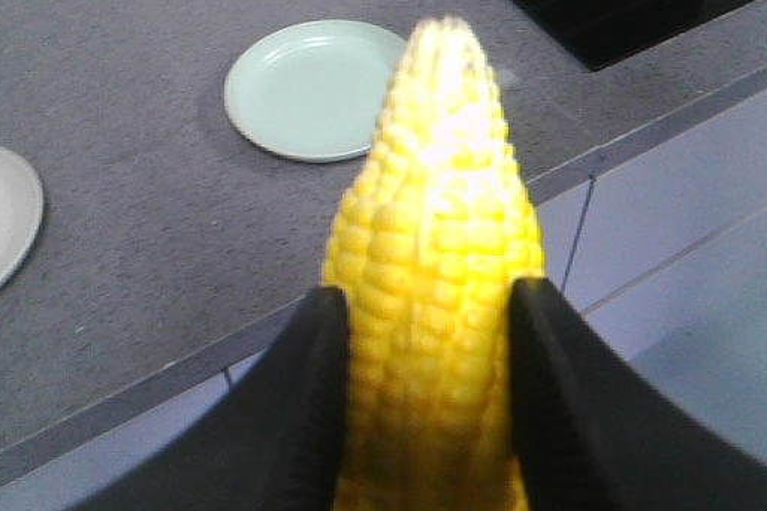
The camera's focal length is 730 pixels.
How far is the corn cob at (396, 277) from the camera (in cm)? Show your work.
Physical size ≈ 3.1 cm
Opposite edges: (323, 277), (516, 277)
Size in pixels = 516 − 323 = 193 px
Distance = focal length × physical size / size in pixels = 730 × 3.1 / 193 = 11.7 cm
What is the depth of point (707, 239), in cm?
110.8
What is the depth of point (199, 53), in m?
0.792
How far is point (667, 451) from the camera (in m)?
0.073
